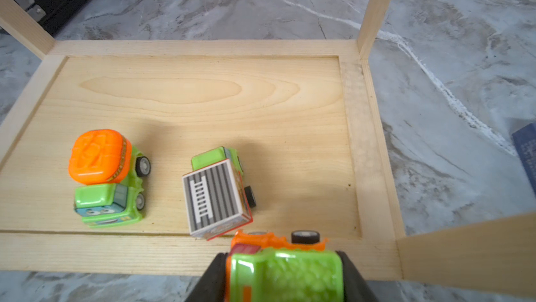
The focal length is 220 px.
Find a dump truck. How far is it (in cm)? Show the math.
Position in the image: (108, 165)
Opposite edges: (107, 129), (113, 226)
Size in pixels = √((113 - 107)² + (226 - 129)²) = 97 px
True size ≈ 5.5 cm
Depth = focal length · true size / size in pixels = 220 · 5.5 / 97 = 12.5 cm
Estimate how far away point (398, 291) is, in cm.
13.5
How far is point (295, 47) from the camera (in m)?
0.198
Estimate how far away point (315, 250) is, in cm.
7.8
